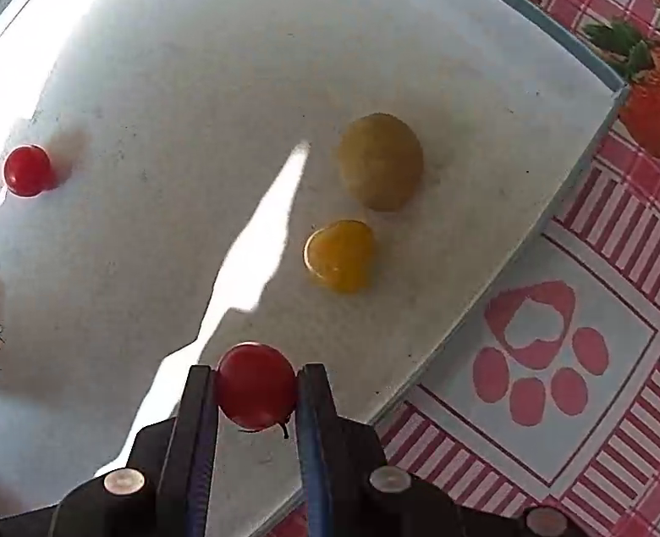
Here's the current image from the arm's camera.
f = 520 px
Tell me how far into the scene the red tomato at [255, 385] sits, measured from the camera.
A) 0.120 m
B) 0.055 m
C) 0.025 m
A) 0.120 m
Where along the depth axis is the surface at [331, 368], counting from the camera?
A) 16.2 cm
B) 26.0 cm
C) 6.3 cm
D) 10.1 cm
A) 16.2 cm
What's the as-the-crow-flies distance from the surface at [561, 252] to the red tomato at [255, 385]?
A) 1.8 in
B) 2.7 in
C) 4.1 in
C) 4.1 in
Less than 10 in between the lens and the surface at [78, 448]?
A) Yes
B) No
A) Yes
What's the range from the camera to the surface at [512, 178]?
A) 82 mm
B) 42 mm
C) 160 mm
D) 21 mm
C) 160 mm
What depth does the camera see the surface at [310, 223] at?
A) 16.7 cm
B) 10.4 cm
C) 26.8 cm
A) 16.7 cm
